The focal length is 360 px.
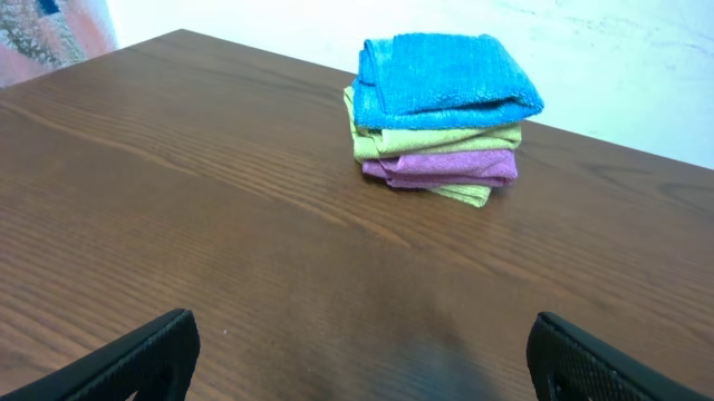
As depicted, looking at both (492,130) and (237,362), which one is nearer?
(237,362)

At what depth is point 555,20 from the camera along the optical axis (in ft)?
1.71

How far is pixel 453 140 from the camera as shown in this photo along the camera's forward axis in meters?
0.33

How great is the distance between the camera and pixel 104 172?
0.35 meters

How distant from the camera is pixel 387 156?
0.34 m

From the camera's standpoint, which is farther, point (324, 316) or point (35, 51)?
point (35, 51)

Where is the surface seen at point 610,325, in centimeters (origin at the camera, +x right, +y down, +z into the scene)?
(20.4, 10.2, 29.2)

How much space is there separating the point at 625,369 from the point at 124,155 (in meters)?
0.43

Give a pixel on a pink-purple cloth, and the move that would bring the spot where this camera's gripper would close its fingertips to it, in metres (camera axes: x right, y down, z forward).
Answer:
(452,169), offset (0.088, -0.063, 0.245)

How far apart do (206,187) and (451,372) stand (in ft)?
0.89

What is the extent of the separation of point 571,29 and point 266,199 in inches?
19.59

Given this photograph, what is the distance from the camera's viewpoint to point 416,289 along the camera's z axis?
11.61 inches

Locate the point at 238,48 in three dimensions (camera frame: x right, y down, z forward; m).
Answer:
(-0.215, -0.271, 0.638)

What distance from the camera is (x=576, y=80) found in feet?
1.81

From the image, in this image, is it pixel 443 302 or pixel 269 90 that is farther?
pixel 269 90

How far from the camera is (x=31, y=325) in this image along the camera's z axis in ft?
0.76

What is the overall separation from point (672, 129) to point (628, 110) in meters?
0.07

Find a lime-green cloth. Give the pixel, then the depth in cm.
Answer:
(435, 143), 32.8 cm

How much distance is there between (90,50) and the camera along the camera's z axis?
0.76 m
